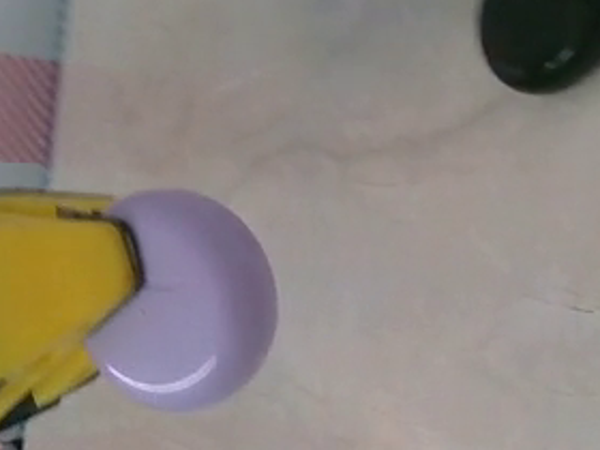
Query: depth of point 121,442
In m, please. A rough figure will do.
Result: 0.55
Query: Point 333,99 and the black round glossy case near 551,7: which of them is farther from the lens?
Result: point 333,99
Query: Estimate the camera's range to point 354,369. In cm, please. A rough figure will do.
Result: 35
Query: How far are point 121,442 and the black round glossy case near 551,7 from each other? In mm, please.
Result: 409
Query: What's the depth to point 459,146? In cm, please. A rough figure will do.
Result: 30
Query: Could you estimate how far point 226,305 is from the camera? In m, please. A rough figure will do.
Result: 0.17
